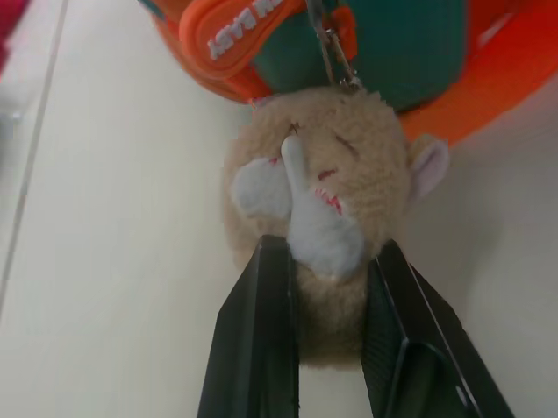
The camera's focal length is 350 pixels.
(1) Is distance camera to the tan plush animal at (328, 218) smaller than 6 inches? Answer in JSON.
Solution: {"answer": true}
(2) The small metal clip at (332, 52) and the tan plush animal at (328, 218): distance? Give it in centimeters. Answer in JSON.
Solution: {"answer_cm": 4}
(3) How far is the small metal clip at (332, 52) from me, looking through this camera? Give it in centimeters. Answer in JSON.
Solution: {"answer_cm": 9}
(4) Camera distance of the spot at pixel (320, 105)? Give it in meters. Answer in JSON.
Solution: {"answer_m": 0.09}
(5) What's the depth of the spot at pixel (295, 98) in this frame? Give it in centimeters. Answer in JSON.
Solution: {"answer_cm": 9}
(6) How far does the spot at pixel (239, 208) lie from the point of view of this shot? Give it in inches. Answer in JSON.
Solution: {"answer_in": 4}
